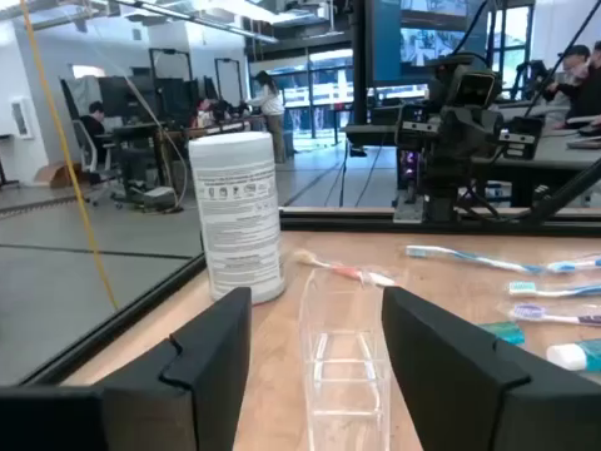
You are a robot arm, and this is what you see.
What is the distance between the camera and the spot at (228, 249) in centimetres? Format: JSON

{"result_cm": 49.8}

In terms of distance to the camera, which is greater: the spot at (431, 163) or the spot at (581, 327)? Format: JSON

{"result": "spot at (431, 163)"}

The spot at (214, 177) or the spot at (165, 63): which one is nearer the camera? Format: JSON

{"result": "spot at (214, 177)"}

